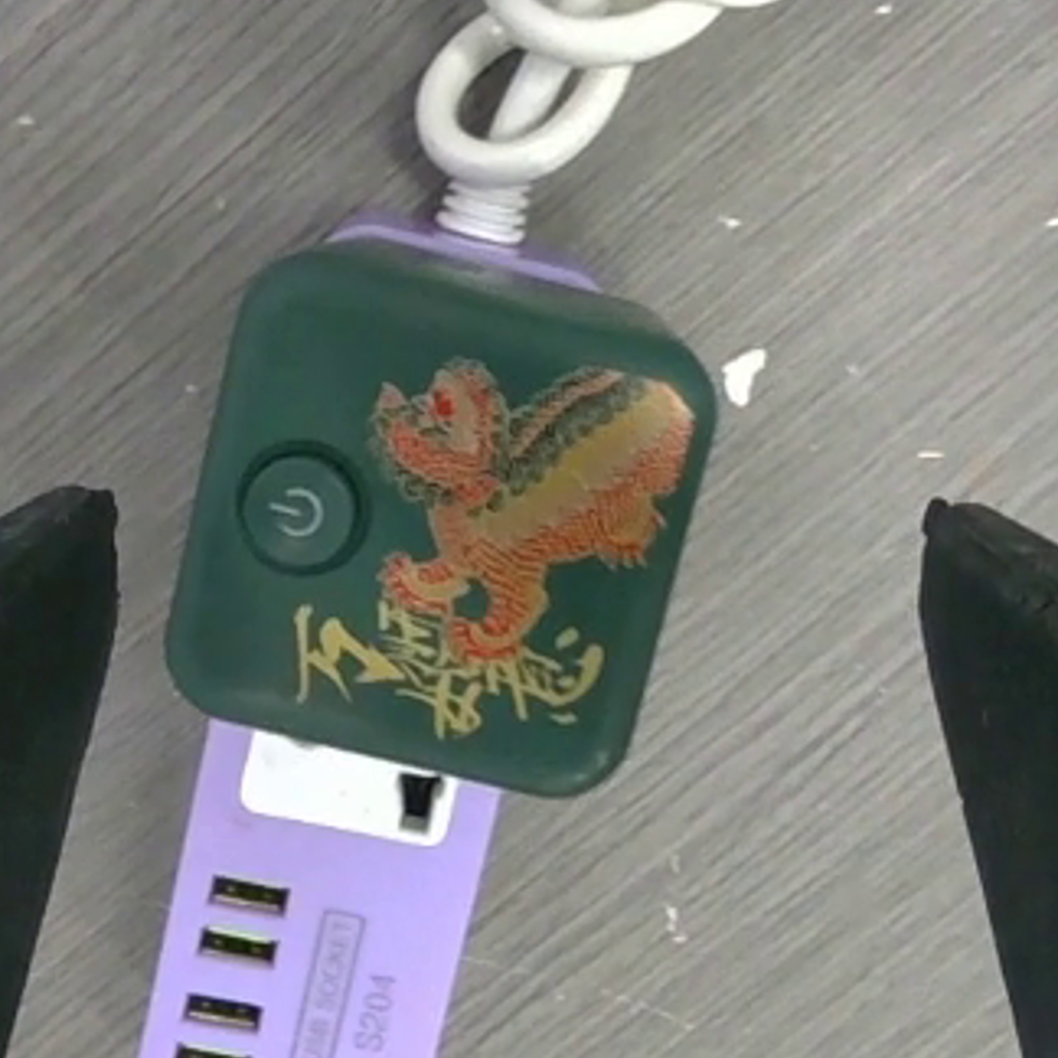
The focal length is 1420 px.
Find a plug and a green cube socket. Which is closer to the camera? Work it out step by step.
Plug: at (331, 840), depth: about 23.0 cm
Green cube socket: at (465, 409), depth: about 15.8 cm
Depths: 15.8 < 23.0
Closer: green cube socket
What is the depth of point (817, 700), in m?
0.262
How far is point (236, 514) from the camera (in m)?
0.160
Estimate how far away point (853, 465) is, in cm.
25.5
